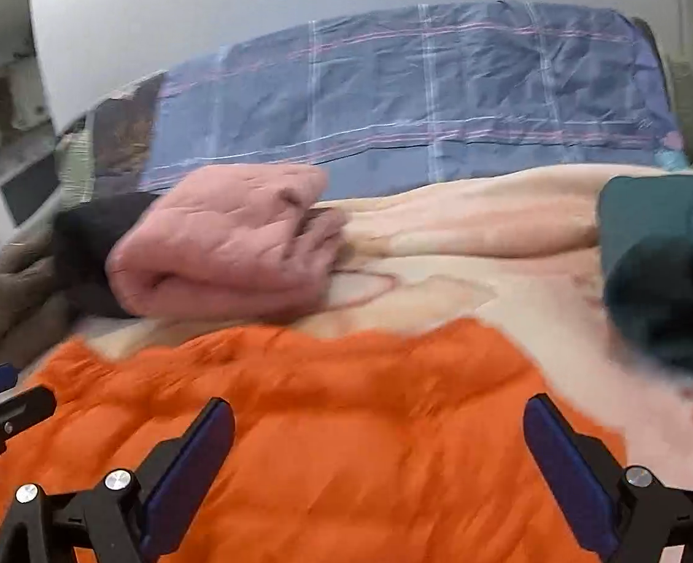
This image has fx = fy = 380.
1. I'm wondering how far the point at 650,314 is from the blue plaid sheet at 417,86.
810 mm
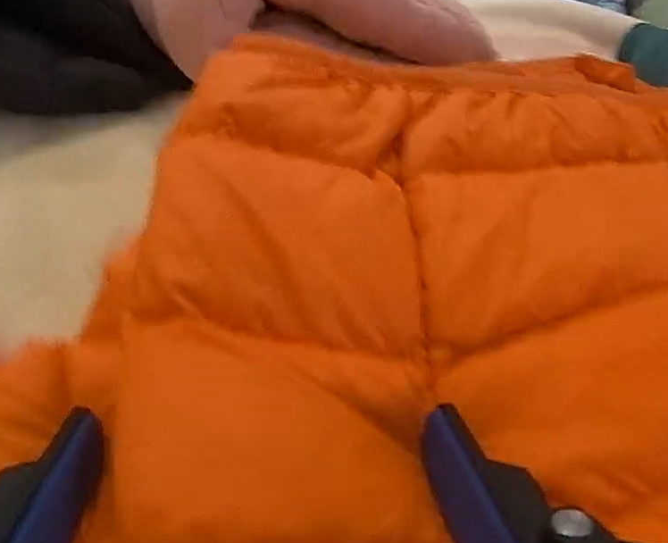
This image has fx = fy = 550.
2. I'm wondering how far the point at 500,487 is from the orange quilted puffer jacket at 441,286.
53 mm
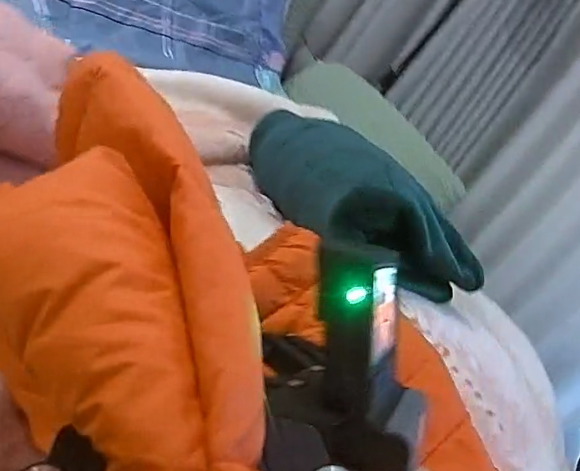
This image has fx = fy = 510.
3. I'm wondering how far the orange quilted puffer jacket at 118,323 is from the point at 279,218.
535 mm
